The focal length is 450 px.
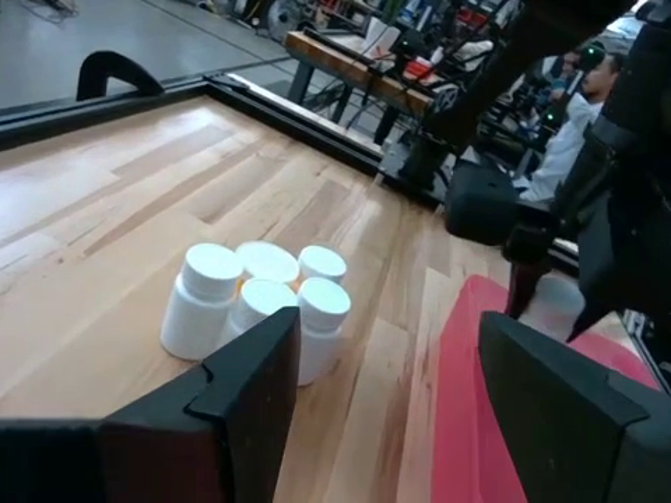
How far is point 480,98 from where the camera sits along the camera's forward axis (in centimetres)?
57.4

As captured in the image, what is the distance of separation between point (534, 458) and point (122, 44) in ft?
13.39

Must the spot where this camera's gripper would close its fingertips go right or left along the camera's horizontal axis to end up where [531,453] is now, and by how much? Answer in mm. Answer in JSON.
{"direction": "right", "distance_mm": 21}

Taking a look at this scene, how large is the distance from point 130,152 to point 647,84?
0.47 metres

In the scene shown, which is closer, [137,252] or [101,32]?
[137,252]

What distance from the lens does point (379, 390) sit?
1.140 feet

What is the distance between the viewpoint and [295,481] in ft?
0.86

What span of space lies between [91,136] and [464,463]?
0.47m

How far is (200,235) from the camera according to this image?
422 millimetres

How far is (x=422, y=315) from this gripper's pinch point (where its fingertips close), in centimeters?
36.0

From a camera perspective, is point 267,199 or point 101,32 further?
point 101,32

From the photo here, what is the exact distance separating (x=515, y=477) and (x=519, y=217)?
19.6 cm

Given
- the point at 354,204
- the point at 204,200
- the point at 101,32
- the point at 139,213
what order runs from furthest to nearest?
the point at 101,32, the point at 354,204, the point at 204,200, the point at 139,213

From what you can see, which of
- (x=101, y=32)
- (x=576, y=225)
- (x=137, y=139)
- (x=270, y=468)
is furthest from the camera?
(x=101, y=32)

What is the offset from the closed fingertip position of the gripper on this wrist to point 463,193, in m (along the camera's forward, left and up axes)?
(0.160, -0.062, 0.055)

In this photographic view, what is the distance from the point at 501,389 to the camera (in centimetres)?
9.1

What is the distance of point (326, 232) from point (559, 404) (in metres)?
0.45

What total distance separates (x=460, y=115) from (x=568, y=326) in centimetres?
39.0

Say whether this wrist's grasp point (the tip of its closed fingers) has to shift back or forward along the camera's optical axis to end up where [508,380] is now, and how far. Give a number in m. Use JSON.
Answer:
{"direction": "back", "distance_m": 0.021}

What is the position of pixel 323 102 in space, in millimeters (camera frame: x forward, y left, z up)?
(2099, 52, 687)

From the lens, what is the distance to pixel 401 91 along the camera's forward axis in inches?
62.70

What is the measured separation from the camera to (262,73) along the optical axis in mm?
3707

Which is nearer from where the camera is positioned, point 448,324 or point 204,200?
point 448,324

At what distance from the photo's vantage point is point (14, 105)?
85.96 inches

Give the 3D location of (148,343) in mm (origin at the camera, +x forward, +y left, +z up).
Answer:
(303, 123, -60)

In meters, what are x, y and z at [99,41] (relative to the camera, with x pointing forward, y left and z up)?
(3.333, 1.698, 1.521)

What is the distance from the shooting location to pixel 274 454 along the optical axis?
8.6 centimetres
